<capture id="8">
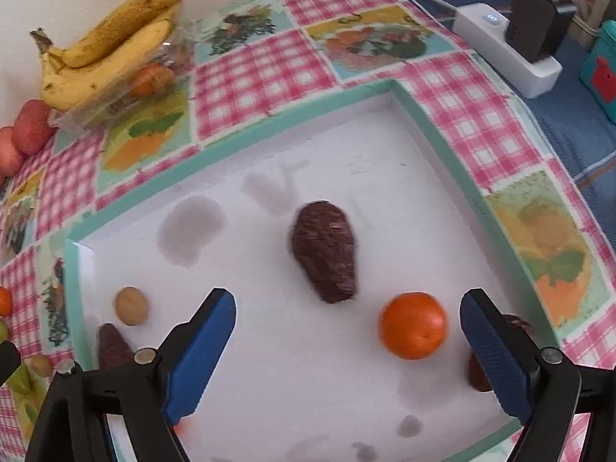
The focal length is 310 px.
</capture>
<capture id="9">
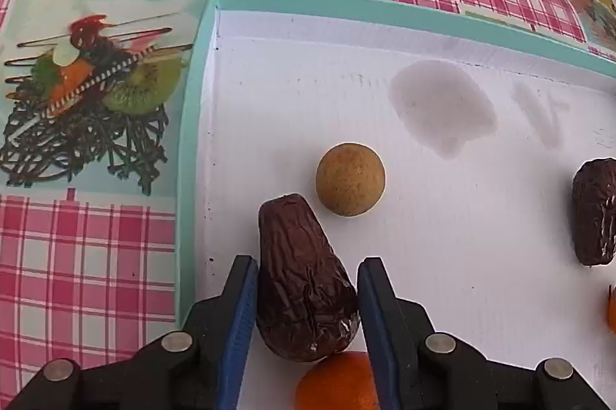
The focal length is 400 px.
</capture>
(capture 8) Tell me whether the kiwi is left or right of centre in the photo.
left

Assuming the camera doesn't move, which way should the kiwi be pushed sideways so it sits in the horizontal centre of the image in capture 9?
right

